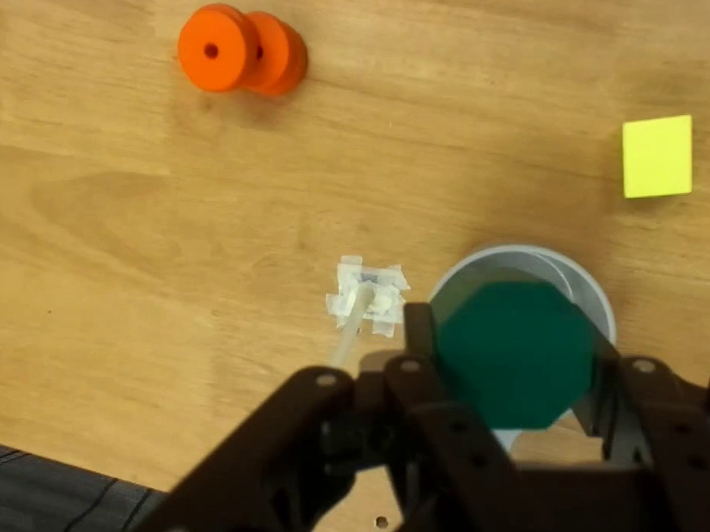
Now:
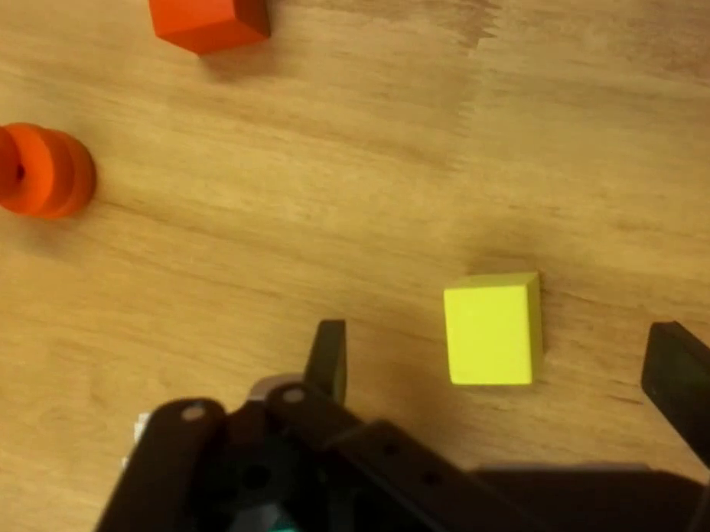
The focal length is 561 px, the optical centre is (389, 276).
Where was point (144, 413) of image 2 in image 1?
[345, 256]
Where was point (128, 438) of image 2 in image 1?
[331, 279]
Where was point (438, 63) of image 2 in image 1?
out of view
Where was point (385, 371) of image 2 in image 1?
[552, 205]
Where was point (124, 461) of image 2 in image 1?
[327, 297]
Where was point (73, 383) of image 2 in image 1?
[283, 235]
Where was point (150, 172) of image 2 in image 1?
[355, 51]
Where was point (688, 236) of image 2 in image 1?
out of view
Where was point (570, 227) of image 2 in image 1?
out of view
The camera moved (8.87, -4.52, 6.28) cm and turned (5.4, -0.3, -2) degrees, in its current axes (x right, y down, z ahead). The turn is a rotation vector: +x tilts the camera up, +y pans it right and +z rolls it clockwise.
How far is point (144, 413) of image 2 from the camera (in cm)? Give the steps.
Match in image 1: (345, 256)
Lens distortion: small
Corrected for the turn = (345, 256) rotated by (-5.4, 0.3, 2) degrees = (348, 307)
Disparity in x = 348 - 144 = 204 px
Pixels from centre = 348 - 389 = -41 px
Depth = (focal length * move right - pixels from centre * move ahead) / disparity = (561 * 8.87 - (-41) * 6.28) / 204 = (4976.07 - (-257.48)) / 204 = 5233.55 / 204 = 25.7 cm
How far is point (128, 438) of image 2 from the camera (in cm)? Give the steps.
Match in image 1: (331, 279)
Lens distortion: small
Corrected for the turn = (331, 279) rotated by (-5.4, 0.3, 2) degrees = (333, 330)
Disparity in x = 333 - 128 = 205 px
Pixels from centre = 333 - 389 = -56 px
Depth = (focal length * move right - pixels from centre * move ahead) / disparity = (561 * 8.87 - (-56) * 6.28) / 205 = (4976.07 - (-351.68)) / 205 = 5327.75 / 205 = 26.0 cm
